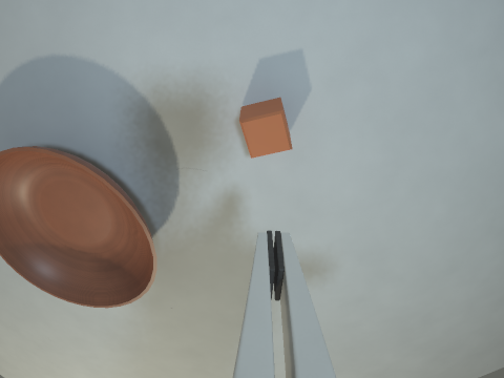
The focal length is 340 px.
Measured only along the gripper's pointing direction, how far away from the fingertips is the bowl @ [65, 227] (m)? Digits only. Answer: 0.133
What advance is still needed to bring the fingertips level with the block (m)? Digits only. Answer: 0.104
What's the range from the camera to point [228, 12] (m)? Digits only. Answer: 0.189
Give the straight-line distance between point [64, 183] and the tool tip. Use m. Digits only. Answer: 0.218
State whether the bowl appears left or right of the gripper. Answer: left
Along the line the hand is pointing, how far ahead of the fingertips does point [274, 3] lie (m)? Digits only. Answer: 0.131
